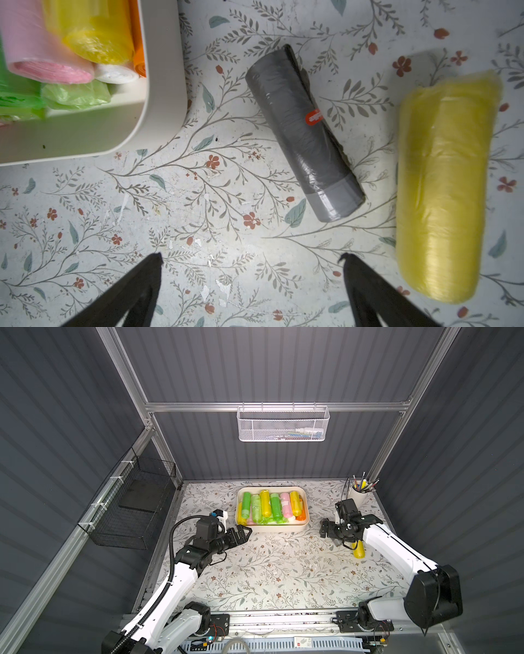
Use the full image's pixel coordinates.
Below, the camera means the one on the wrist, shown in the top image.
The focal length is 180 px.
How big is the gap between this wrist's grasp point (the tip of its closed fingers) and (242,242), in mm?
123

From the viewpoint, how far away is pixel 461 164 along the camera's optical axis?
0.442 feet

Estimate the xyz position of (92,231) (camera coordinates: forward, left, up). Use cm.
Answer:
(24.5, 21.5, -9.0)

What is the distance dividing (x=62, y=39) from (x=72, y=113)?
0.428 feet

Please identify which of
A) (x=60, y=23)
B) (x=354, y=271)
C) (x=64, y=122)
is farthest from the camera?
(x=64, y=122)

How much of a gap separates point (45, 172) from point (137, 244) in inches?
6.48

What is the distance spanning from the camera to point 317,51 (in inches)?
7.42

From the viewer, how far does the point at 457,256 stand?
0.139 metres

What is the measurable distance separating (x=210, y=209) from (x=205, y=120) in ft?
0.315

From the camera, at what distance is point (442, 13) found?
17.0 cm

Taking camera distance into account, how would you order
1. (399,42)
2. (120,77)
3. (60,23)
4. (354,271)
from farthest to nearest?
1. (120,77)
2. (399,42)
3. (60,23)
4. (354,271)

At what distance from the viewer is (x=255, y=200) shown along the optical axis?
0.677ft

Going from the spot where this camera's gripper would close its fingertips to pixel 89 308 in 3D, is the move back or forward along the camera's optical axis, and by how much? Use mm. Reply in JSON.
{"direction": "back", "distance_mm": 33}

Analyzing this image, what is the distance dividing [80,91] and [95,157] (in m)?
0.087

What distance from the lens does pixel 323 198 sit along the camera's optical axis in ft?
0.521

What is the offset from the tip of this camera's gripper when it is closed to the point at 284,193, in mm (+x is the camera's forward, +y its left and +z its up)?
(106, -32, 17)

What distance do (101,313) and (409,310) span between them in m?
0.102

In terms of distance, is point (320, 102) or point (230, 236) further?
point (230, 236)

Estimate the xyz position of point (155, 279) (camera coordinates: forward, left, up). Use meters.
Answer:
(0.090, 0.048, -0.054)

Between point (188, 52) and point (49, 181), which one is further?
point (49, 181)

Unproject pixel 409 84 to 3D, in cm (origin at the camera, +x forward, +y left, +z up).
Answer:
(17.7, -15.1, 6.8)

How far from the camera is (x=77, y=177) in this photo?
245mm

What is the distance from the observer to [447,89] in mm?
132

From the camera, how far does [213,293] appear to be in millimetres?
221

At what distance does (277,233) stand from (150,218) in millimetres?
157

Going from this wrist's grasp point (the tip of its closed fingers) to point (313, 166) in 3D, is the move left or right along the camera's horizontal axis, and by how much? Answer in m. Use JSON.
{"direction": "right", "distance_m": 0.051}

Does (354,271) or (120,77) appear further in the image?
(120,77)
